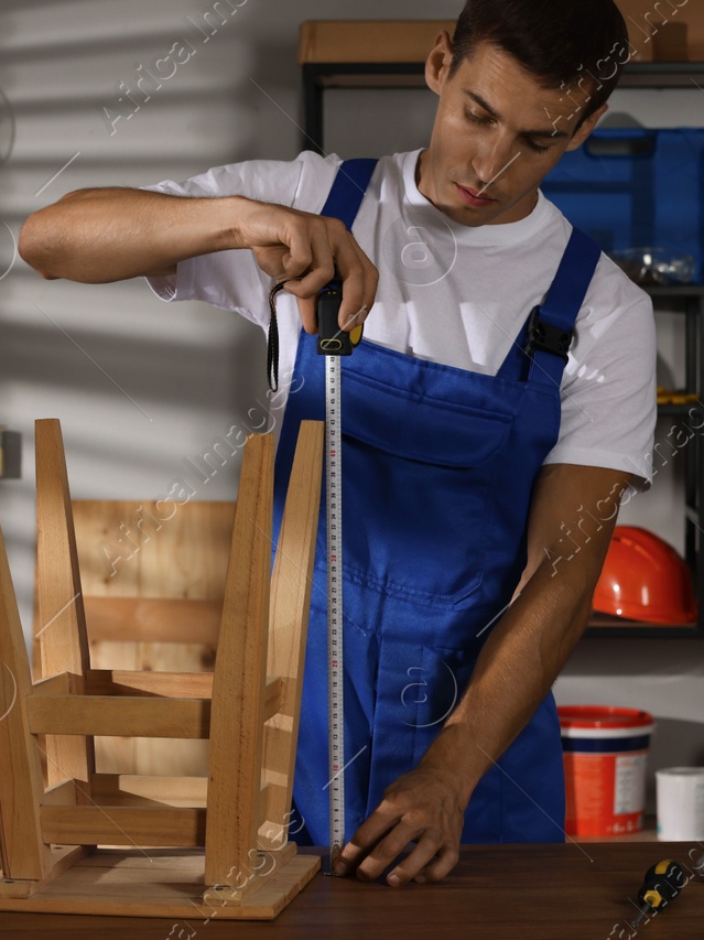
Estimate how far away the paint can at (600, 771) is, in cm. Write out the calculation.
Edges: (606, 705), (606, 836)
Real span across the view ≈ 30.5 cm
Span in pixels = 836 − 705 = 131 px
Focal length ≈ 1390 px
Depth = focal length × real span ÷ span in pixels = 1390 × 30.5 ÷ 131 = 323.6 cm
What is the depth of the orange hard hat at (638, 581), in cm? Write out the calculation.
Edges: (593, 599), (694, 599)
Real span across the view ≈ 24.1 cm
Span in pixels = 694 − 593 = 101 px
Depth = focal length × real span ÷ span in pixels = 1390 × 24.1 ÷ 101 = 331.7 cm
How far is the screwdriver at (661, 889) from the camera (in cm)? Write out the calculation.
Edges: (632, 924), (689, 871)
Real span across the view ≈ 7.1 cm
Span in pixels = √((689 − 632)² + (924 − 871)²) = 78 px
Depth = focal length × real span ÷ span in pixels = 1390 × 7.1 ÷ 78 = 126.5 cm
